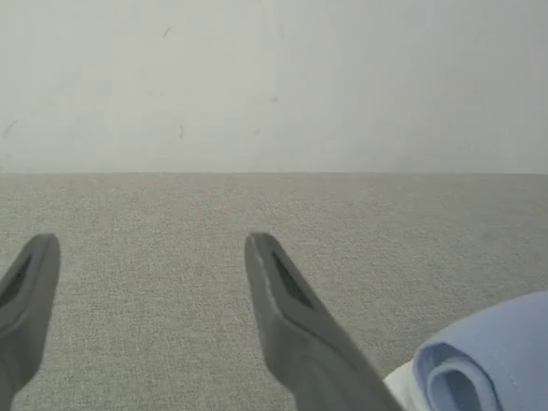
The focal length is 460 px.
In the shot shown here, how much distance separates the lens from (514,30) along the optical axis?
2.334ft

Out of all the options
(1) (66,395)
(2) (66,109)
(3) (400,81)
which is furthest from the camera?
(3) (400,81)

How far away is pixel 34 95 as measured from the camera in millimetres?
533

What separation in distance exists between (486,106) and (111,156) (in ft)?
1.84

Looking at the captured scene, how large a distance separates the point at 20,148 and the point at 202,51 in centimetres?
27.3

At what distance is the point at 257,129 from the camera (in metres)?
0.66

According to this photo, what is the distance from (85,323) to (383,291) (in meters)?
0.20

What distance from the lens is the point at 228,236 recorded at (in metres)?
0.35

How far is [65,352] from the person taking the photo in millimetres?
225

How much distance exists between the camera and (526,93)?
0.77 meters

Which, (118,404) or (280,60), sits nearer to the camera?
(118,404)

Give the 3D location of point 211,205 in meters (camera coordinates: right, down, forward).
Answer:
(-0.055, -0.001, 0.402)

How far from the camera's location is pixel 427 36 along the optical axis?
0.67 meters

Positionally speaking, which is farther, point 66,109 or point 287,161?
point 287,161

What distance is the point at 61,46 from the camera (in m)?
0.52

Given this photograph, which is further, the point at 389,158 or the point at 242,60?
the point at 389,158

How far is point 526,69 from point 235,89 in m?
0.44

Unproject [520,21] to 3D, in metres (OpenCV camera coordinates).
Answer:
(0.334, -0.254, 0.707)

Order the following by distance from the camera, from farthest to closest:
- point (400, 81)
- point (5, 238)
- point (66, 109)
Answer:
point (400, 81) → point (66, 109) → point (5, 238)

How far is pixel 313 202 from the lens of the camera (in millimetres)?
439

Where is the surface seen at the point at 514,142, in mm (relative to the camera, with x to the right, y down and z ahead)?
(374, -100, 813)

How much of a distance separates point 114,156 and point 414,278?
1.396 feet

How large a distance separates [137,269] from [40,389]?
0.350 feet
